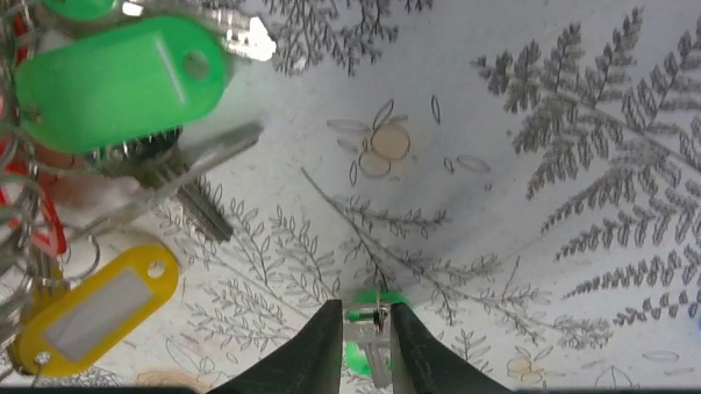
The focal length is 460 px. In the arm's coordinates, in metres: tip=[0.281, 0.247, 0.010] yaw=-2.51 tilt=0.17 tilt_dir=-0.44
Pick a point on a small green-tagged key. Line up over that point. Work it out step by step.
Small green-tagged key: at (372, 332)
Going straight down, the gripper lands at: (367, 296)
Gap right in the image ≈ 0.002 m
Gap up in the image ≈ -0.016 m
Image right, in the arm's axes = (cos(yaw), sin(yaw)) = (cos(-2.51), sin(-2.51)) = (-0.807, -0.590)
Image up, in the arm's axes = (-sin(yaw), cos(yaw)) = (0.590, -0.807)
Move = gap right * image right + gap up * image up = 0.002 * (-0.807, -0.590) + (-0.016) * (0.590, -0.807) = (-0.011, 0.012) m
Goal = tip + move = (0.281, 0.247) + (-0.011, 0.012) = (0.270, 0.259) m
Length of the move = sqrt((-0.011)^2 + 0.012^2) = 0.016 m
Lined up before the move (within 0.02 m)? 0.016 < 0.02, so yes
